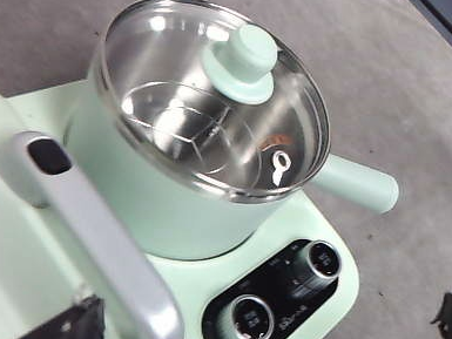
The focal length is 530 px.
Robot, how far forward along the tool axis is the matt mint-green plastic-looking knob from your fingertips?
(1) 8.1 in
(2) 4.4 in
1
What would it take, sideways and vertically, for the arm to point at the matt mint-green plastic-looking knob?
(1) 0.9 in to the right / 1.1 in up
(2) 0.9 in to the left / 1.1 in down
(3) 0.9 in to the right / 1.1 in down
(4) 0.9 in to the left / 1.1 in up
4
